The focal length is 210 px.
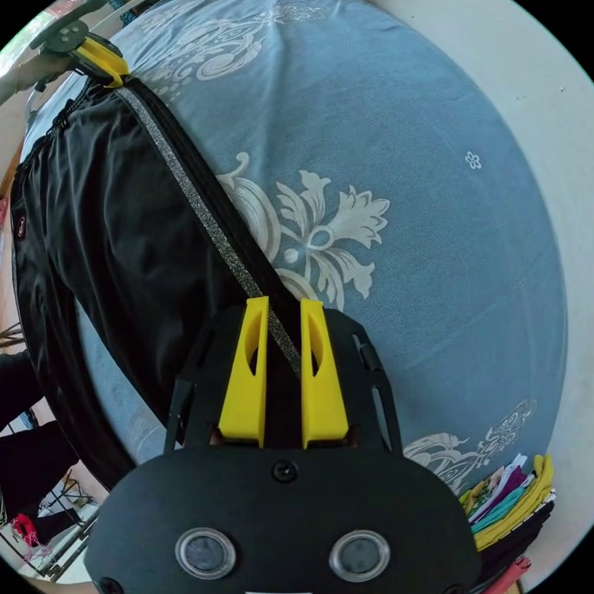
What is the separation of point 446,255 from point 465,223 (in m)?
0.04

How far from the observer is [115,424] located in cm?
22.1

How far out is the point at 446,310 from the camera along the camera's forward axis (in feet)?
0.60

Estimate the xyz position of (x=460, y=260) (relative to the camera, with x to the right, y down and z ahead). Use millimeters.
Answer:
(165, -38, 179)

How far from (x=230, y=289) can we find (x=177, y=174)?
0.464 feet

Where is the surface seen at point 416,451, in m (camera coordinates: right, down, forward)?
(0.152, 0.188, 0.200)

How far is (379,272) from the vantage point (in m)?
0.19

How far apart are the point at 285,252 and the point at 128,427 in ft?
1.10

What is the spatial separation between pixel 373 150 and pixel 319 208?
0.280 ft

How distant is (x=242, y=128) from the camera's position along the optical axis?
18.4cm

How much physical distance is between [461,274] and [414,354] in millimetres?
94

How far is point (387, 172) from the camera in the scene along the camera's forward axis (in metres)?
0.18

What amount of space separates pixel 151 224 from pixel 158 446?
30.5cm

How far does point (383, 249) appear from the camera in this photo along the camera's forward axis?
186mm

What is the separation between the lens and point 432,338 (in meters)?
0.19

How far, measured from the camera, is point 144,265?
0.639ft

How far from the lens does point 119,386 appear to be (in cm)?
21.6

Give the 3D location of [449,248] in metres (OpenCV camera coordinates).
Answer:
(0.152, -0.049, 0.180)
